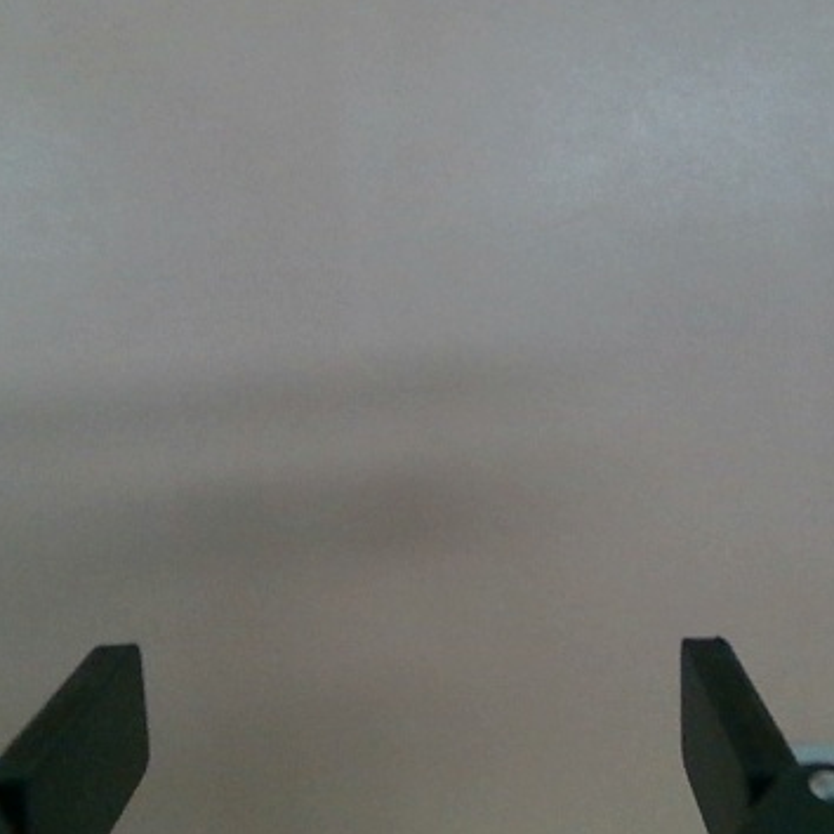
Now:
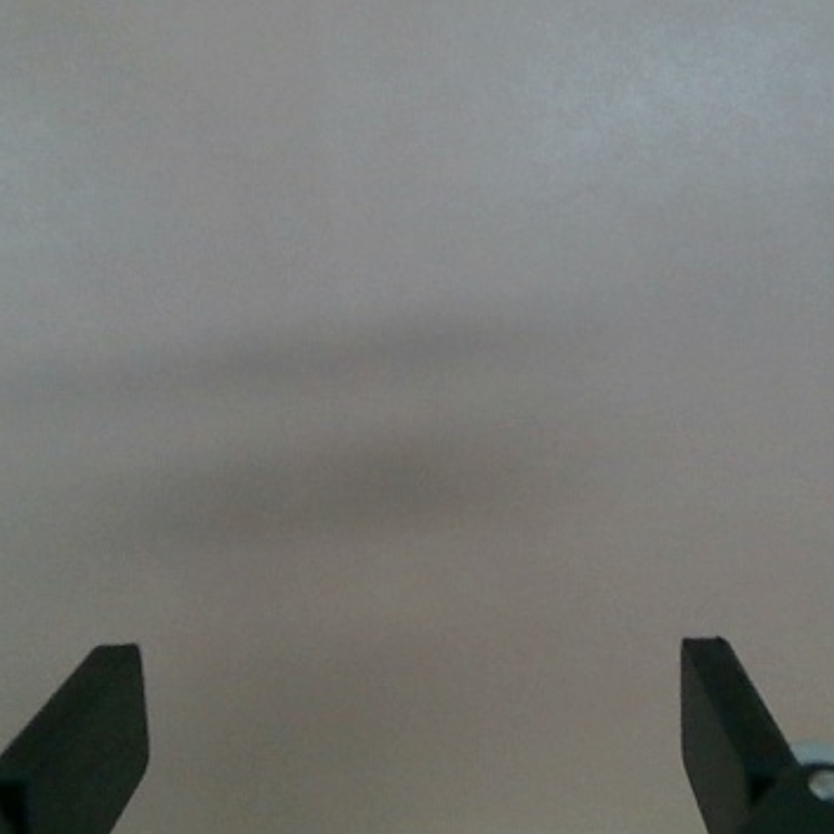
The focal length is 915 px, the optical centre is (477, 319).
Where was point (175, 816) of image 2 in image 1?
[175, 816]
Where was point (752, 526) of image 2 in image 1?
[746, 541]
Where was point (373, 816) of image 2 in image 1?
[369, 820]
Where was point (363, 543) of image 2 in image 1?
[368, 549]
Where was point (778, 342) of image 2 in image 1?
[773, 363]
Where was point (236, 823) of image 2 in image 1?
[235, 824]
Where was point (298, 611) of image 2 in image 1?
[302, 615]
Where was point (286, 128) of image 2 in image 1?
[305, 147]
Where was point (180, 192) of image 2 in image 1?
[202, 205]
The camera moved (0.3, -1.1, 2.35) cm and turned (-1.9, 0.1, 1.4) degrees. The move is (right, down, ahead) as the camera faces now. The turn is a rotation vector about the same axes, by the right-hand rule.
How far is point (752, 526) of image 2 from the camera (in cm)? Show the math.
In image 1: (746, 541)
Lens distortion: small
Corrected for the turn = (746, 541) rotated by (1.9, -0.1, -1.4) degrees = (747, 502)
Disparity in y = 502 - 526 = -24 px
Pixels from centre = 502 - 319 = 183 px
Depth = (focal length * move down - pixels from centre * move ahead) / disparity = (915 * (-1.1) - 183 * 2.35) / (-24) = (-1006.5 - 430.05) / (-24) = -1436.55 / (-24) = 59.9 cm
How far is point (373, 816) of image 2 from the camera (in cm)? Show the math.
In image 1: (369, 820)
Lens distortion: small
Corrected for the turn = (369, 820) rotated by (1.9, -0.1, -1.4) degrees = (381, 784)
Disparity in y = 784 - 816 = -32 px
Pixels from centre = 784 - 319 = 465 px
Depth = (focal length * move down - pixels from centre * move ahead) / disparity = (915 * (-1.1) - 465 * 2.35) / (-32) = (-1006.5 - 1092.75) / (-32) = -2099.25 / (-32) = 65.6 cm
